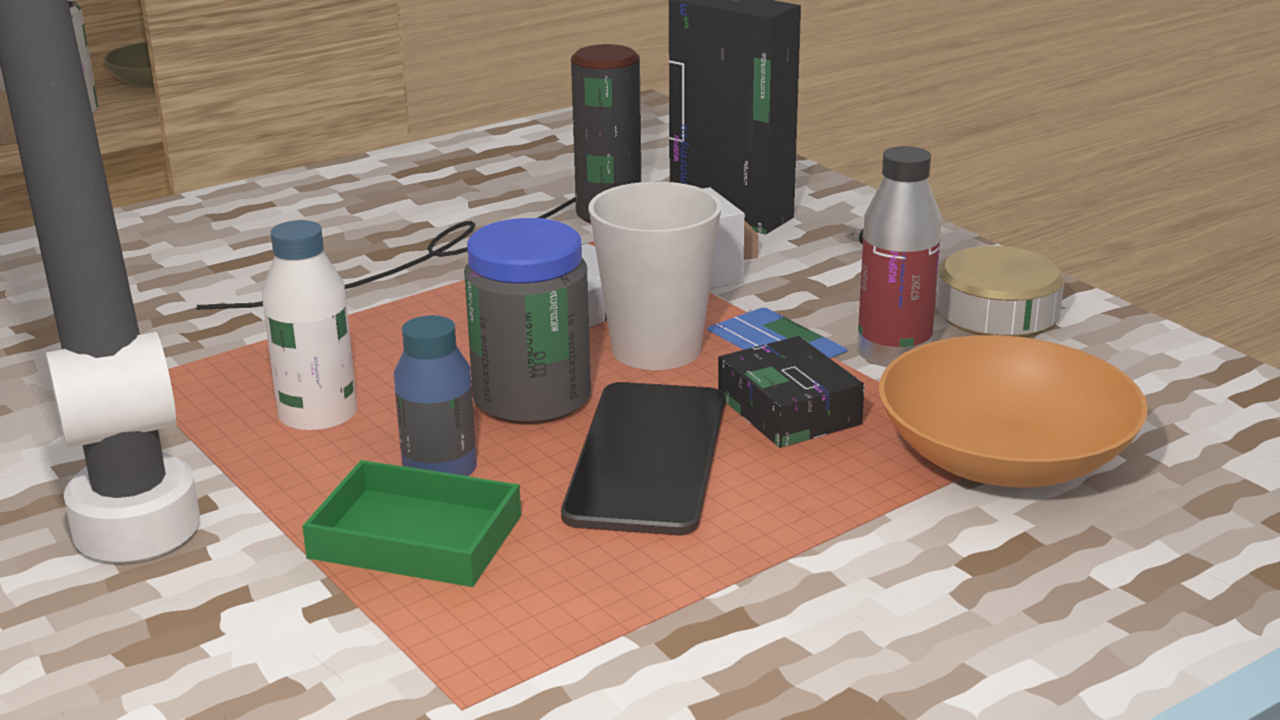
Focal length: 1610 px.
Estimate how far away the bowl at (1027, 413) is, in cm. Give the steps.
Actual size ≈ 14.8 cm
Opposite edges: (880, 394), (1140, 428)
Apparent size = √((1140 - 880)² + (428 - 394)²) = 262 px
Depth = focal length × actual size / apparent size = 1610 × 14.8 / 262 = 90.9 cm
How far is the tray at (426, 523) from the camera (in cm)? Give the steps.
Actual size ≈ 10.4 cm
Opposite edges: (319, 506), (506, 537)
Apparent size = √((506 - 319)² + (537 - 506)²) = 190 px
Depth = focal length × actual size / apparent size = 1610 × 10.4 / 190 = 88.1 cm
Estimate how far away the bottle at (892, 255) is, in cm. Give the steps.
Actual size ≈ 4.8 cm
Opposite edges: (862, 253), (938, 258)
Apparent size = √((938 - 862)² + (258 - 253)²) = 76 px
Depth = focal length × actual size / apparent size = 1610 × 4.8 / 76 = 101.7 cm
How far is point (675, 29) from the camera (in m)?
1.23
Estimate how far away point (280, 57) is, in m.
1.88
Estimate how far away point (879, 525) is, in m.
0.89
